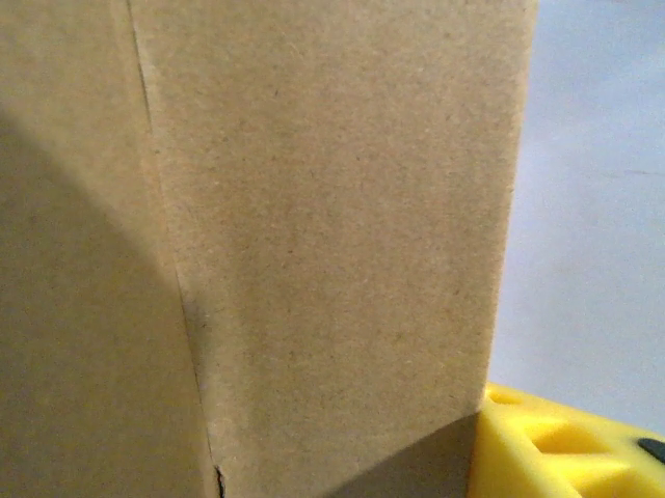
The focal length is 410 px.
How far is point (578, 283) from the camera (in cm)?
29.7
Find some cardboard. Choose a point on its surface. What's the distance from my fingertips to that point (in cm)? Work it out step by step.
Where the fingertips would meet: at (339, 400), depth ≈ 9.4 cm
Cardboard: at (336, 137), depth ≈ 5.5 cm
Ahead = object depth − fingertip depth = 5.5 − 9.4 = -3.9 cm
Right of the fingertips ≈ -0.1 cm
Down from the fingertips ≈ -5.0 cm
Distance = √(ahead² + right² + down²) = √((-3.9)² + (-0.1)² + (-5.0)²) = 6.3 cm
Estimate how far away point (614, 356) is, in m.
0.273
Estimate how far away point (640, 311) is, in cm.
26.4
